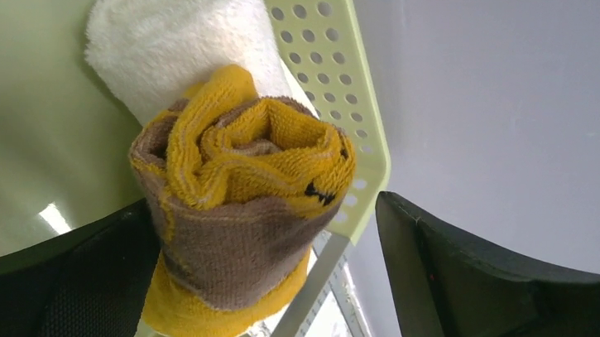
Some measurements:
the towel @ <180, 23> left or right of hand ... left
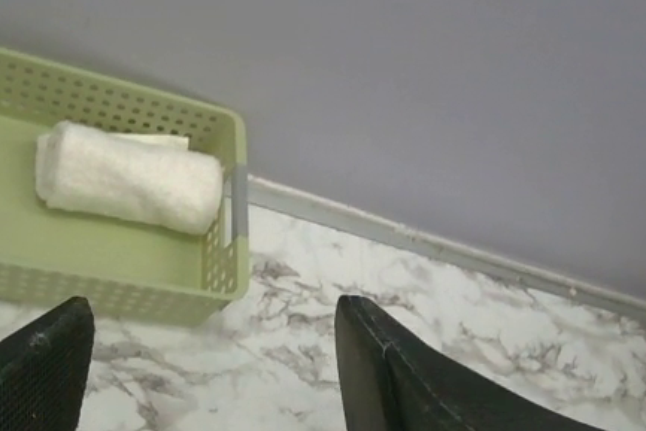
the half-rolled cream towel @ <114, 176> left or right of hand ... left
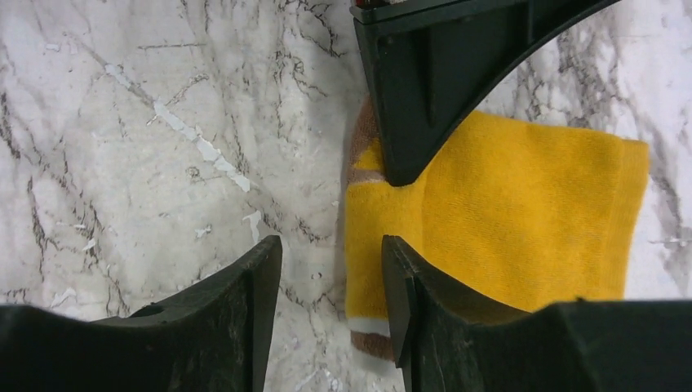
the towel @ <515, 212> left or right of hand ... right
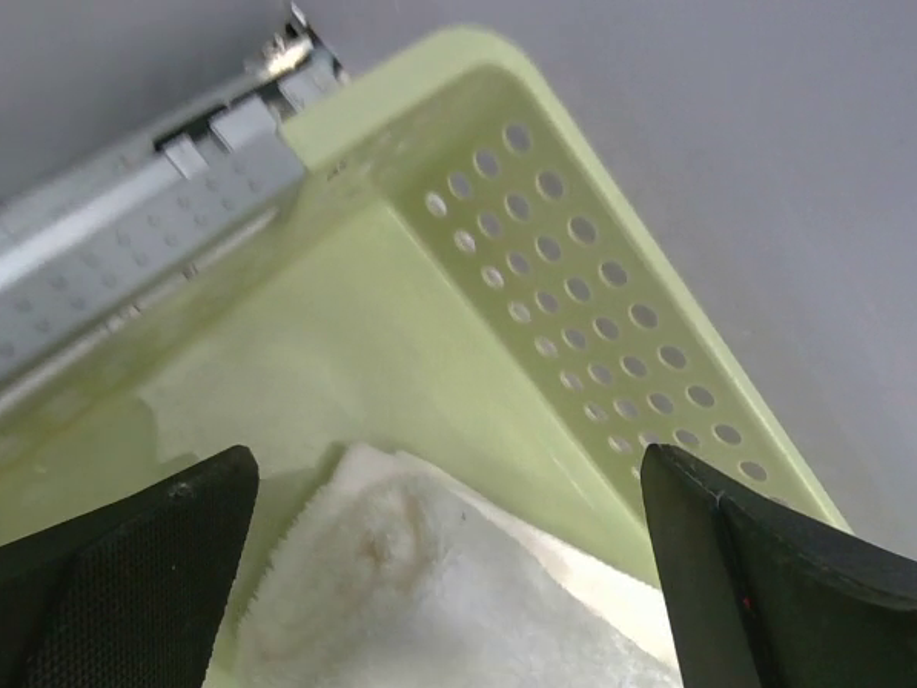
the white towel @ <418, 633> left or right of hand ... left
